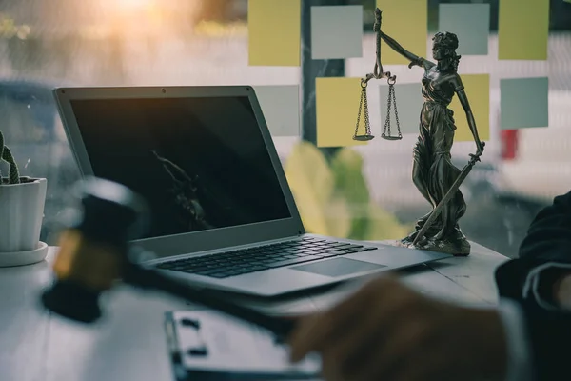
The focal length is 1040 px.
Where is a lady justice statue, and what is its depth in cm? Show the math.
Position in the image: (435, 144)
Endpoints: (435, 35), (446, 252)
Span in pixels = sqrt((446 - 435)^2 + (252 - 35)^2) = 217 px
Real span: about 24.5 cm
Depth = focal length * real span / span in pixels = 1040 * 24.5 / 217 = 117.4 cm
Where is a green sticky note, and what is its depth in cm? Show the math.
Position in the image: (524, 103)
Endpoints: (506, 129), (541, 77)
Span in pixels = sqrt((541 - 506)^2 + (129 - 77)^2) = 63 px
Real span: about 8.2 cm
Depth = focal length * real span / span in pixels = 1040 * 8.2 / 63 = 135.4 cm
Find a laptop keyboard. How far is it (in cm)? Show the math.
Position in the image: (262, 258)
Endpoints: (159, 268), (374, 247)
Span in pixels = sqrt((374 - 159)^2 + (268 - 247)^2) = 216 px
Real span: about 22.3 cm
Depth = focal length * real span / span in pixels = 1040 * 22.3 / 216 = 107.4 cm
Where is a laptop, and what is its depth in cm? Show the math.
Position in the image: (211, 189)
Endpoints: (57, 89), (371, 274)
Span in pixels = sqrt((371 - 57)^2 + (274 - 89)^2) = 364 px
Real span: about 39.7 cm
Depth = focal length * real span / span in pixels = 1040 * 39.7 / 364 = 113.4 cm
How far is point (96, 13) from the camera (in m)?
1.29
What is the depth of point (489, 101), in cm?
136.6
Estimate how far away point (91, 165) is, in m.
1.08
